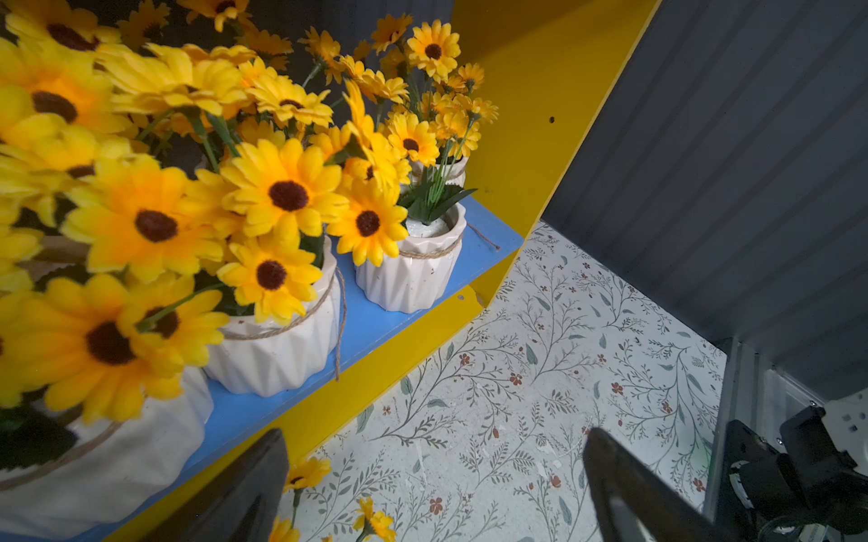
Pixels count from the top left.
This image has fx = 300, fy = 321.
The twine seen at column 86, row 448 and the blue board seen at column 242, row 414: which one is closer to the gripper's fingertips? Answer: the twine
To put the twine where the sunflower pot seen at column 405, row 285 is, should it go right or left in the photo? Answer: right
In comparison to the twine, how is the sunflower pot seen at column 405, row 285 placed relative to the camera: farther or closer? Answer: farther
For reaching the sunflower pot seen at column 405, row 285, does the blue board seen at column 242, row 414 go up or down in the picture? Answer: up
